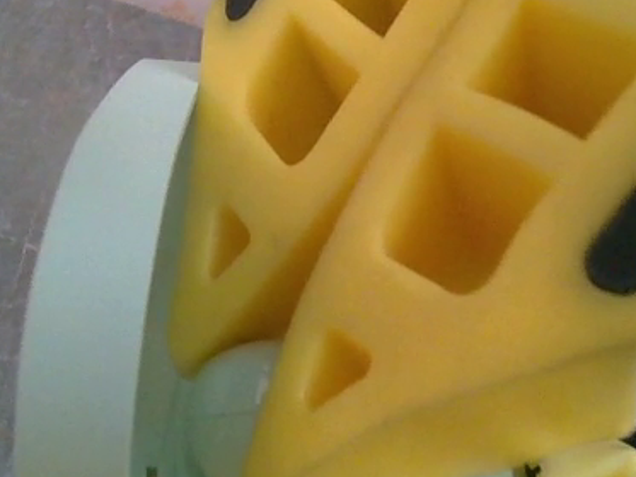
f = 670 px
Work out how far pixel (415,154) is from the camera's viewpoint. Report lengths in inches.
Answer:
Approximately 2.0 inches.
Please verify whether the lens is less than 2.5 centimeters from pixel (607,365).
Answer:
Nope.
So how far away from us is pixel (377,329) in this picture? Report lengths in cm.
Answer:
Approximately 5.1 centimeters.
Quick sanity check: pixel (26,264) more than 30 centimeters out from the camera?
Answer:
Yep.
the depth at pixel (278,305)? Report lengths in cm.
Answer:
Approximately 6.0 centimeters.
